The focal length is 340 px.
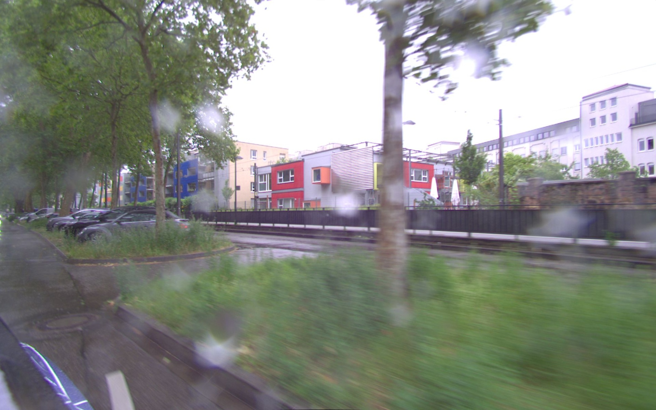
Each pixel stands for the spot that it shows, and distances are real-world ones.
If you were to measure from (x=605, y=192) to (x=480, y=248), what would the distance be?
14.4m

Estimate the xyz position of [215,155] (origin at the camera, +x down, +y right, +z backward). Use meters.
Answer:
(-4.78, -10.97, -34.75)

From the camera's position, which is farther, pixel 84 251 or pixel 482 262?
pixel 84 251

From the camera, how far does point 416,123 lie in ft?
12.2

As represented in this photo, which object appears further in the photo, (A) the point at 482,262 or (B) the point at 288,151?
(B) the point at 288,151

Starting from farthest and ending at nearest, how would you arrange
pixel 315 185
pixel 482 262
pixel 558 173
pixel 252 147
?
pixel 252 147 > pixel 315 185 > pixel 558 173 > pixel 482 262

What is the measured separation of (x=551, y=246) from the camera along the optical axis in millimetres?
9028

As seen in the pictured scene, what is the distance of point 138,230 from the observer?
11.2 meters

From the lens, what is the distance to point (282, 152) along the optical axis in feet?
209

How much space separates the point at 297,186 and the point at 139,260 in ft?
105

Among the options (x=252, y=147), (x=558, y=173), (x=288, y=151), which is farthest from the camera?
(x=288, y=151)

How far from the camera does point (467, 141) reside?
2235 cm

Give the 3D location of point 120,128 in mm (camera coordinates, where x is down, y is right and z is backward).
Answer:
(-4110, -11325, -19039)

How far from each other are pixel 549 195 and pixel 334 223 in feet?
36.9

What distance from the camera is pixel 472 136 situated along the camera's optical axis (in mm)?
22190

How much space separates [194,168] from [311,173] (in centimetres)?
3084

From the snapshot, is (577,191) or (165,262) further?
(577,191)

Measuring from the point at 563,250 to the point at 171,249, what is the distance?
10.9 metres

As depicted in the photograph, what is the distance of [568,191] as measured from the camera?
55.2ft

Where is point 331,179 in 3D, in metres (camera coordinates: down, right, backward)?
(-2.58, 0.90, -36.94)

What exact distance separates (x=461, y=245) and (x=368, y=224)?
13.9 feet

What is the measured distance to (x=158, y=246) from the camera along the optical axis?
10250mm

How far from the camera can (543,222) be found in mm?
9345
